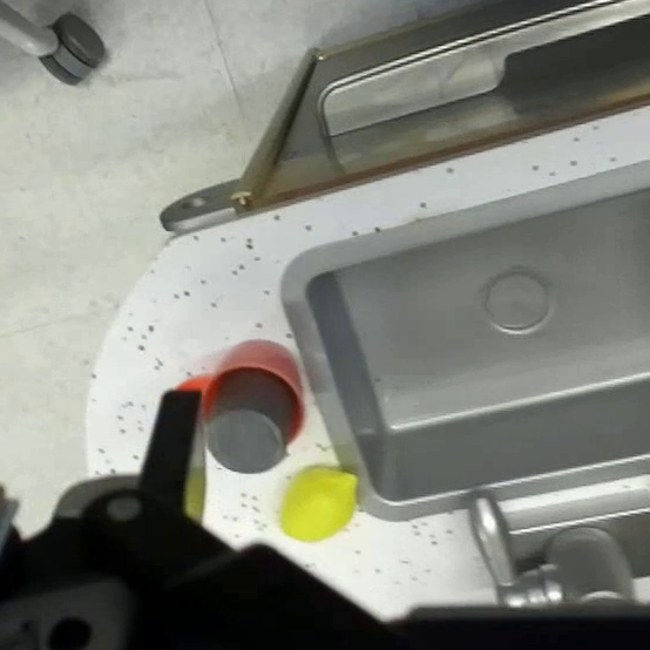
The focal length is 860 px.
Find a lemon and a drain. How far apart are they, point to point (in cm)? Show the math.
Lemon: pixel (318, 505), depth ~ 50.2 cm
Drain: pixel (516, 303), depth ~ 53.0 cm
Difference across the image ~ 17.1 cm
Depth difference = 53.0 - 50.2 = 2.8 cm
Distance = sqrt(difference across the image**2 + depth difference**2) = sqrt(17.1**2 + 2.8**2) = 17.3 cm
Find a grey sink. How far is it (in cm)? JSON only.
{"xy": [600, 309], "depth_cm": 52.3}
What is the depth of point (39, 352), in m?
1.138
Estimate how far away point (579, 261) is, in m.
0.512
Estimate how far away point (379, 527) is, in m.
0.547
